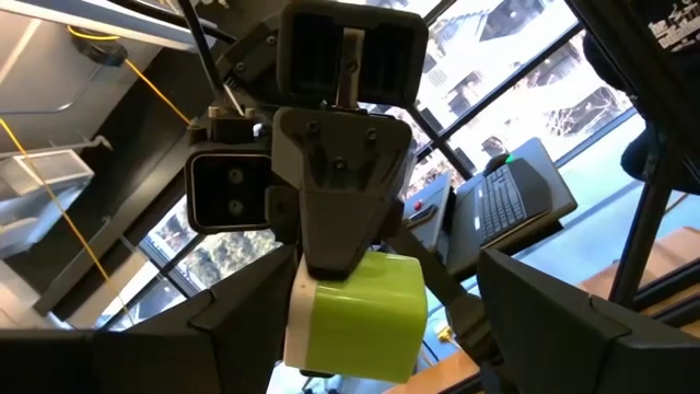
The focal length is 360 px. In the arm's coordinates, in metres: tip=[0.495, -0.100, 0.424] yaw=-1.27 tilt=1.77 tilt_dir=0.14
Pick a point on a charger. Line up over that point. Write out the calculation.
Charger: pixel (356, 312)
Where the gripper would land: (386, 262)
Gap right in the picture ≈ -0.013 m
Gap up in the picture ≈ -0.015 m
Picture right, in the arm's axes = (cos(yaw), sin(yaw)) = (cos(-1.27), sin(-1.27)) = (0.296, -0.955)
Picture up, in the arm's axes = (-sin(yaw), cos(yaw)) = (0.955, 0.296)
Move = gap right × picture right + gap up × picture up = -0.013 × (0.296, -0.955) + (-0.015) × (0.955, 0.296) = (-0.018, 0.008) m
Goal = tip + move = (0.495, -0.100) + (-0.018, 0.008) = (0.477, -0.092) m
Length of the move = √((-0.018)² + 0.008²) = 0.01970 m
Already lined up (within 0.02 m)? 0.01970 < 0.02, so yes
